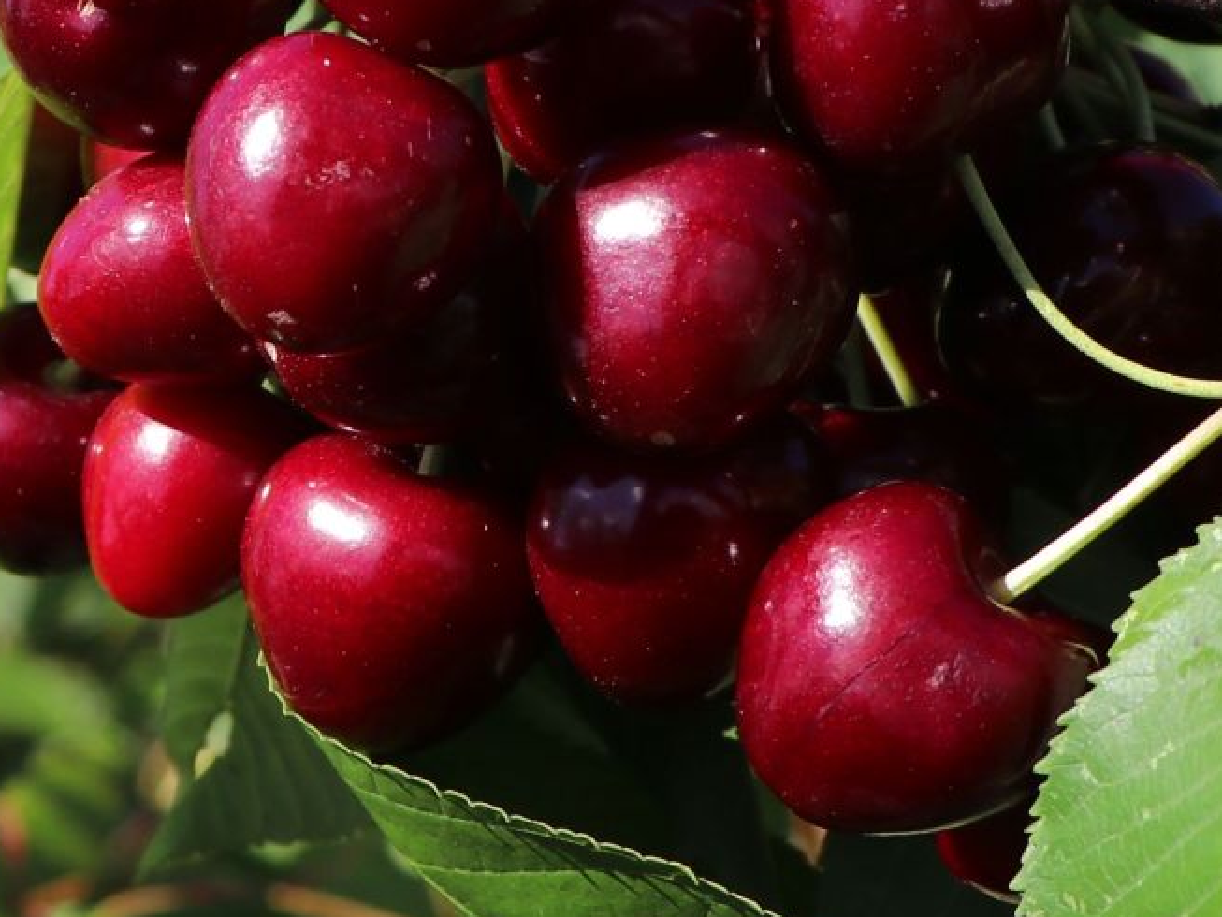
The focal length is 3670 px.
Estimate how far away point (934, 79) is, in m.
0.263
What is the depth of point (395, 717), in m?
0.278
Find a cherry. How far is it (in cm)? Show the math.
Pixel: (899, 669)
Opposite edges: (848, 500), (949, 826)
Span in the image = sqrt((949 - 848)^2 + (826 - 500)^2) = 341 px
Real span: about 2.4 cm
Depth = focal length * real span / span in the image = 3670 * 2.4 / 341 = 25.8 cm
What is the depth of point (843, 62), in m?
0.263
